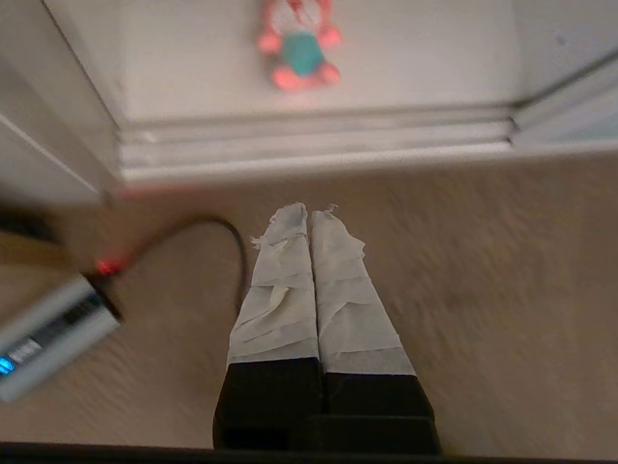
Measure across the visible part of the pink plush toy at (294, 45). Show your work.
Actual size ≈ 13.6 cm
Endpoints: (258, 45), (332, 45)
Size in pixels = 332 - 258 = 74 px
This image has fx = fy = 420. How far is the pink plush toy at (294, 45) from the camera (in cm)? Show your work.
Distance = focal length * actual size / size in pixels = 420 * 13.6 / 74 = 77.2 cm
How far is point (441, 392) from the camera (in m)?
0.840
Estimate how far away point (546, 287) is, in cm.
90.1
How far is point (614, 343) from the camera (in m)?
0.911
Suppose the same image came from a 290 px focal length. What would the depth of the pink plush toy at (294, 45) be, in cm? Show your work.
Distance = focal length * actual size / size in pixels = 290 * 13.6 / 74 = 53.3 cm
